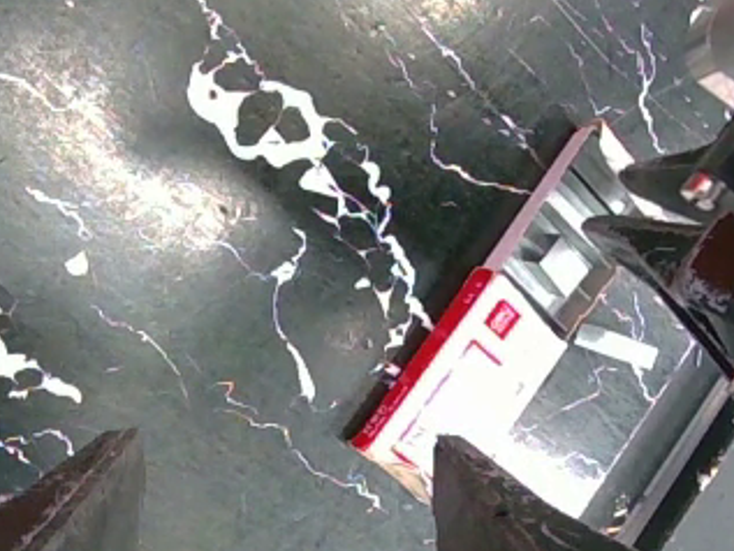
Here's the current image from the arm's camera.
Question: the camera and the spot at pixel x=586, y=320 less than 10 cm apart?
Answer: No

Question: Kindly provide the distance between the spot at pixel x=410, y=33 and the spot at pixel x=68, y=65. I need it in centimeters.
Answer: 9.8 cm

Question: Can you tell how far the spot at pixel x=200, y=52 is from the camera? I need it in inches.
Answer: 9.3 in

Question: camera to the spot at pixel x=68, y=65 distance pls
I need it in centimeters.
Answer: 22.1 cm

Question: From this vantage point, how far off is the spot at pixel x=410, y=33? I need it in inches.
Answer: 10.4 in

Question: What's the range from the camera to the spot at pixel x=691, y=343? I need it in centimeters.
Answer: 33.8 cm

